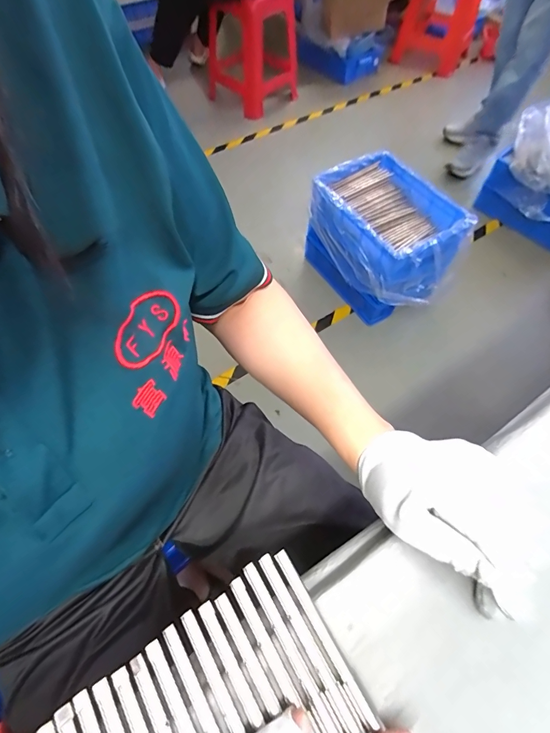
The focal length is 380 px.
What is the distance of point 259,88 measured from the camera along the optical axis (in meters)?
1.64

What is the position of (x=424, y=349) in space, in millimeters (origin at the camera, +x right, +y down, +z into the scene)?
(585, -66, 1475)

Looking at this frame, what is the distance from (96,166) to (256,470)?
1.085 ft

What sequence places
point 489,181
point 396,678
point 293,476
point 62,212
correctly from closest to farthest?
point 62,212, point 396,678, point 293,476, point 489,181

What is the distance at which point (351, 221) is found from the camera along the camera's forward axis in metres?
1.08

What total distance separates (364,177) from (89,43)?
3.773 ft

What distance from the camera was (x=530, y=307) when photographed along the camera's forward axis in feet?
4.09

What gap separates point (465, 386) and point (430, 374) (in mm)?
138

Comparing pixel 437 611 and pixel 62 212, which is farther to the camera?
pixel 437 611

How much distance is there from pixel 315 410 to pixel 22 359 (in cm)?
22.1

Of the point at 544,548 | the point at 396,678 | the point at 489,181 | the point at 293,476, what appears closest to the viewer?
the point at 396,678

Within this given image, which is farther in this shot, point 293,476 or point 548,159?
point 548,159

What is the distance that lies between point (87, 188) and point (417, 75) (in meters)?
2.27

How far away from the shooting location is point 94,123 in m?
0.17

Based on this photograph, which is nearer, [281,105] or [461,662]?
[461,662]

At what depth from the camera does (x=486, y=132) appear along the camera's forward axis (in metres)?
1.51

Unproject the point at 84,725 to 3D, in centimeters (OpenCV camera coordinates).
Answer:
(-9.8, 18.5, 19.2)

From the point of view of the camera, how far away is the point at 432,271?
110.1 centimetres

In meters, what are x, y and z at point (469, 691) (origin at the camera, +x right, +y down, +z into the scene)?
(0.109, 0.182, 0.211)

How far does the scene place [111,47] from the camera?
16.8 cm

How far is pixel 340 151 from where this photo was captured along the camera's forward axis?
1.85m

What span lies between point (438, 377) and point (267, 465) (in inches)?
47.88

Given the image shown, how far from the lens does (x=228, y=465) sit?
0.43m
